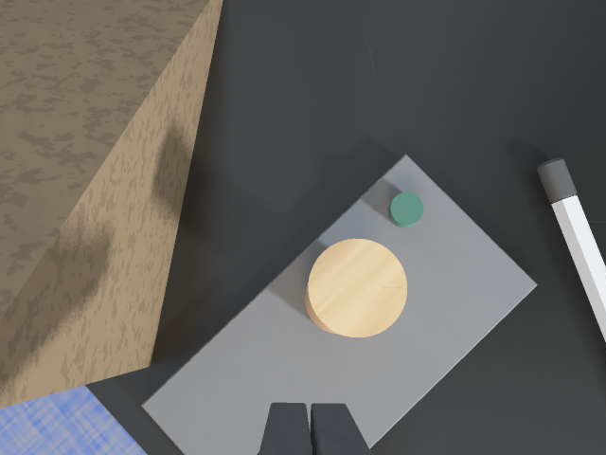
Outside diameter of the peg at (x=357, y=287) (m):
0.02
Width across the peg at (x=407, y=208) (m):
0.01
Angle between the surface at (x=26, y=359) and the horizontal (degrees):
90
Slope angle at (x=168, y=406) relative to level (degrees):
0
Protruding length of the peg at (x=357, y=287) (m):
0.07
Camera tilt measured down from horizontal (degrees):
82
